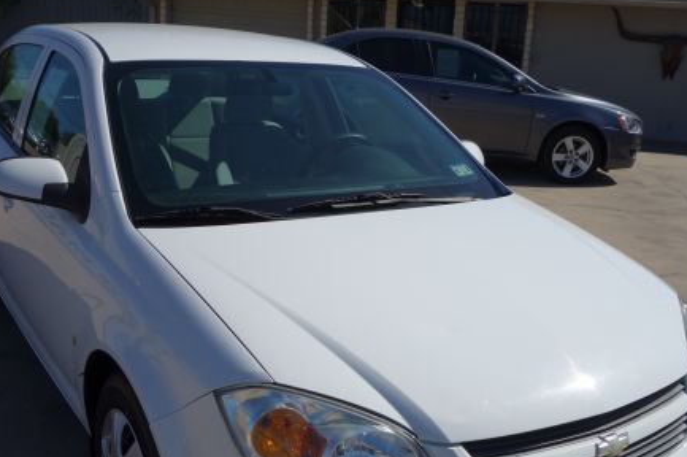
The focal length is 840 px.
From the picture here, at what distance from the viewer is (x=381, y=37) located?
10448mm

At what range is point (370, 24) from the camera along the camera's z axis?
17.6 m

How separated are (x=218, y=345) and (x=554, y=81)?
51.0ft

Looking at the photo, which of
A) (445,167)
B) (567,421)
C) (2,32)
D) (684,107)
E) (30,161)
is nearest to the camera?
(567,421)

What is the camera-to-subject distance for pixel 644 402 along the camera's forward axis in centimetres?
220

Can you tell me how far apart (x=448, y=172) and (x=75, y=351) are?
163 cm

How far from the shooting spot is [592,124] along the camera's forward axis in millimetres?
9993

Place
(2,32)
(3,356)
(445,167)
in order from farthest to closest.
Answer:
(2,32) → (3,356) → (445,167)

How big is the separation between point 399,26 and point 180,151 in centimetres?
1465

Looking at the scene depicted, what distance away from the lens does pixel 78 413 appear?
9.42 feet

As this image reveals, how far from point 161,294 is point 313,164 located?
3.75 ft

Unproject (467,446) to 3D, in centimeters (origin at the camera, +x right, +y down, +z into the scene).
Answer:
(29, 50, 191)

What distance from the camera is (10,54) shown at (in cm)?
458

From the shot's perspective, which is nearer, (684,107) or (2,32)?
(684,107)

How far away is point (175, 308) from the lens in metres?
2.22

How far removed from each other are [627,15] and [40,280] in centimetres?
1499

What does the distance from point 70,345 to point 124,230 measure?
1.78 ft

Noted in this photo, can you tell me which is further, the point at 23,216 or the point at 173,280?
the point at 23,216

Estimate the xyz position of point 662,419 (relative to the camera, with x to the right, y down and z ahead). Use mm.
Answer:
(860, 515, 2214)

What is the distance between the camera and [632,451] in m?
2.12

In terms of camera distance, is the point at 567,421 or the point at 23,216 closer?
the point at 567,421

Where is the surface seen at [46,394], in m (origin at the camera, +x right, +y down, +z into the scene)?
(-1.33, 0.75, 3.79)

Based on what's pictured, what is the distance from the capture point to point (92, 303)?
2622 mm
